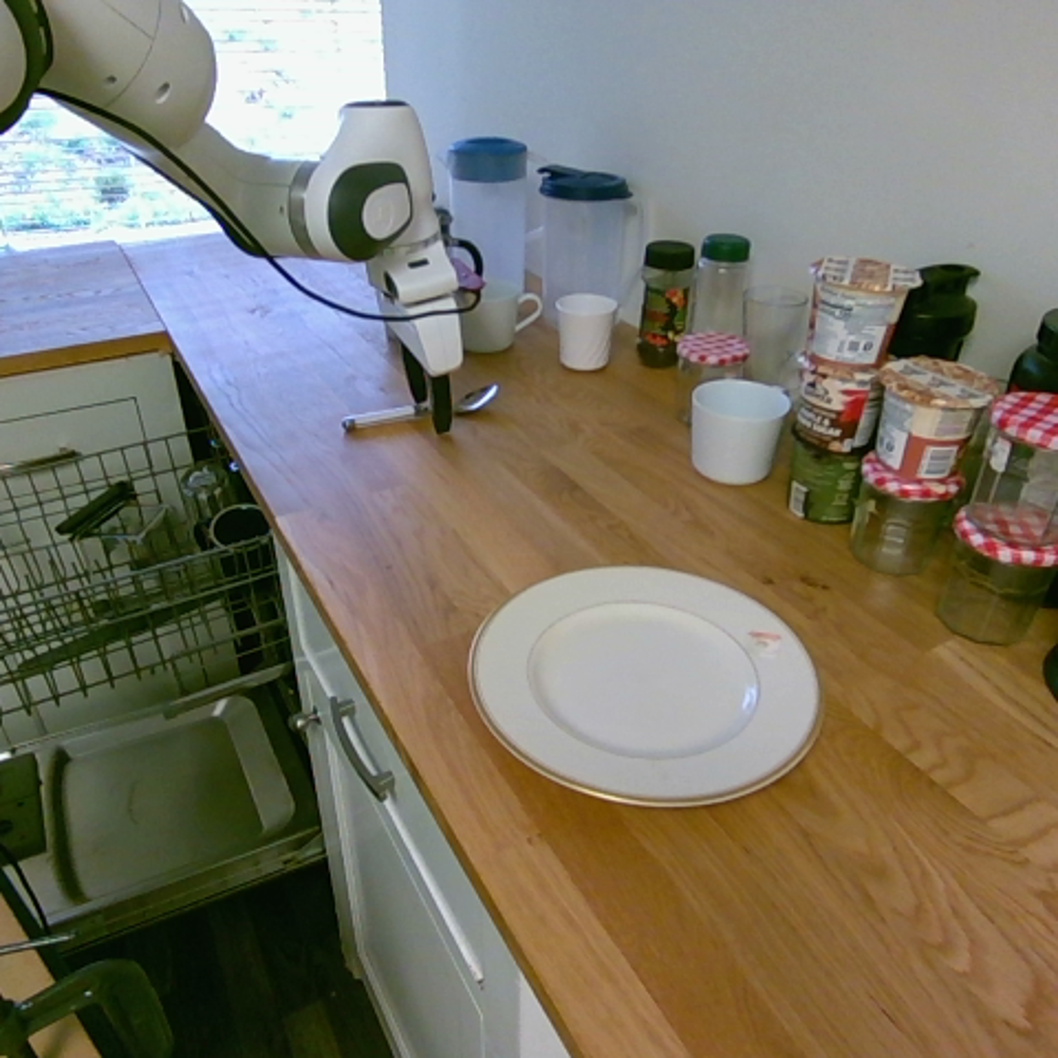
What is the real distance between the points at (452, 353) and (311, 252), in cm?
17.1
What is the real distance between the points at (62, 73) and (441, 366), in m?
0.42
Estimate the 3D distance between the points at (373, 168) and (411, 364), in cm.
28.2
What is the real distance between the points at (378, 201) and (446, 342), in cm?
15.5
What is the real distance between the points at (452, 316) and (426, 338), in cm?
3.5
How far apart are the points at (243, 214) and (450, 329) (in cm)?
22.3
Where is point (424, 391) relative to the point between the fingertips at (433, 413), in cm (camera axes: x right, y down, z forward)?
-1.3, -3.1, 2.4
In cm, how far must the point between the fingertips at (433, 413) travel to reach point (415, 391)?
4.3
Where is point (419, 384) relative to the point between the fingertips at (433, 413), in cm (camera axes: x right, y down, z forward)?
-1.8, -3.8, 1.7
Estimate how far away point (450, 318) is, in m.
0.86
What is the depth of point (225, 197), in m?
0.78
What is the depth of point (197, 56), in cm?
58.1
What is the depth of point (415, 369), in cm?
102.5
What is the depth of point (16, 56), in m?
0.44
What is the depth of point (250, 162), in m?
0.80
